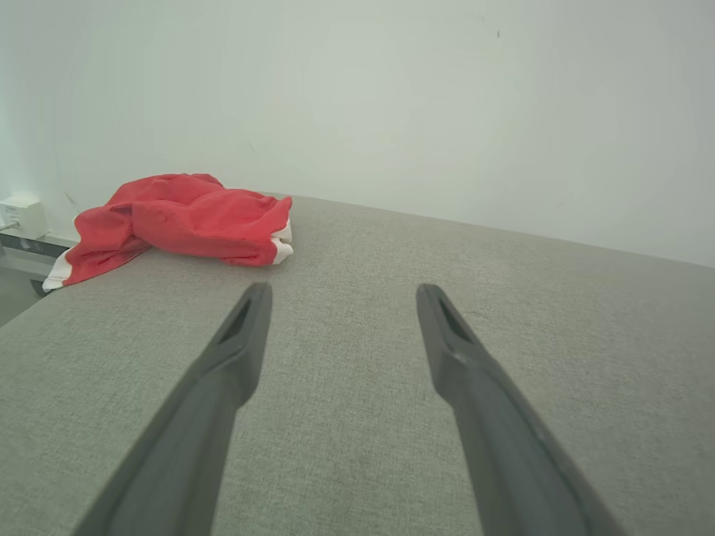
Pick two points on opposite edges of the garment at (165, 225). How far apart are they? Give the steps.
Real size: about 20.5 cm
Edge pixels: (80, 235), (289, 211)
Apparent size = sqrt((289 - 80)^2 + (235 - 211)^2) = 210 px
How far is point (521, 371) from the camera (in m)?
0.251
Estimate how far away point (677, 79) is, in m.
0.528
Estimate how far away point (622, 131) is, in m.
0.575
